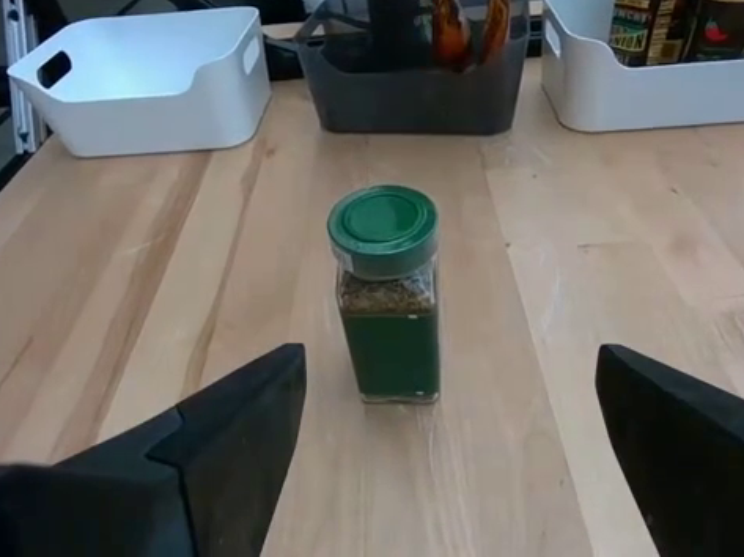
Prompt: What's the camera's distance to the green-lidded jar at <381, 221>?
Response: 20.3 cm from the camera.

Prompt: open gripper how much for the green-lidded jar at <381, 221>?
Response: Probably around 4.1 cm.

